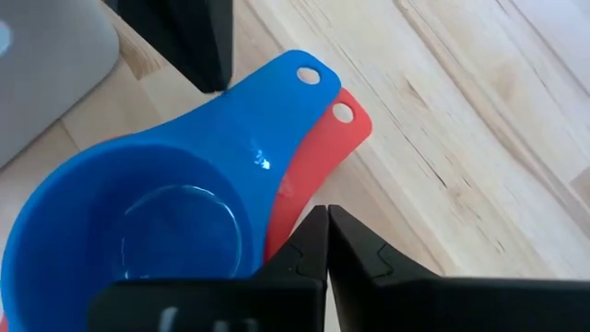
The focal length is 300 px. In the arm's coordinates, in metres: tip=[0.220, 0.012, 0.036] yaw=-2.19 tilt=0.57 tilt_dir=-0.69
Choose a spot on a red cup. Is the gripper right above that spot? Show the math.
Red cup: pixel (317, 161)
Spot straight below the gripper: (315, 223)
Error right in the picture ~ -0.004 m
Error up in the picture ~ 0.022 m
Picture right, in the arm's axes = (cos(yaw), sin(yaw)) = (cos(-2.19), sin(-2.19)) = (-0.580, -0.814)
Picture up, in the arm's axes = (-sin(yaw), cos(yaw)) = (0.814, -0.580)
Move = error right * picture right + error up * picture up = -0.004 * (-0.580, -0.814) + 0.022 * (0.814, -0.580) = (0.020, -0.010) m
Target = tip + move = (0.220, 0.012) + (0.020, -0.010) = (0.240, 0.002) m
Distance to move = sqrt(0.020**2 + (-0.010)**2) = 0.022 m
Lined up (within 0.02 m)? 0.022 >= 0.02, so no
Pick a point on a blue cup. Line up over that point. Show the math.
Blue cup: pixel (138, 226)
Spot straight below the gripper: (315, 223)
Error right in the picture ~ -0.081 m
Error up in the picture ~ -0.002 m
Picture right, in the arm's axes = (cos(yaw), sin(yaw)) = (cos(-2.19), sin(-2.19)) = (-0.580, -0.814)
Picture up, in the arm's axes = (-sin(yaw), cos(yaw)) = (0.814, -0.580)
Move = error right * picture right + error up * picture up = -0.081 * (-0.580, -0.814) + (-0.002) * (0.814, -0.580) = (0.045, 0.067) m
Target = tip + move = (0.220, 0.012) + (0.045, 0.067) = (0.265, 0.079) m
Distance to move = sqrt(0.045**2 + 0.067**2) = 0.081 m
Already lined up (within 0.02 m)? 0.081 >= 0.02, so no
